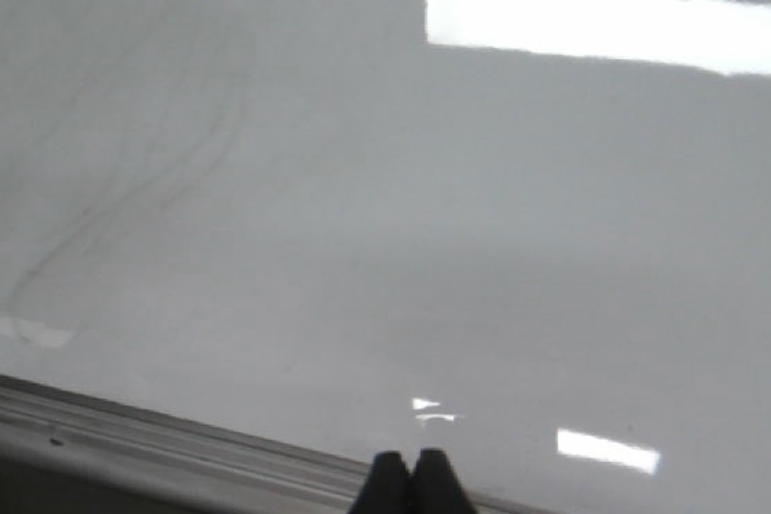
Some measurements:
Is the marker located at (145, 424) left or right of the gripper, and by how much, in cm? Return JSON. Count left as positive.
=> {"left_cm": null}
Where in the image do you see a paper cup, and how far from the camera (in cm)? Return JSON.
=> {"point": null, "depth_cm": null}
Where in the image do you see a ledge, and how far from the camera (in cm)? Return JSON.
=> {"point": [176, 447], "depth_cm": 16.9}
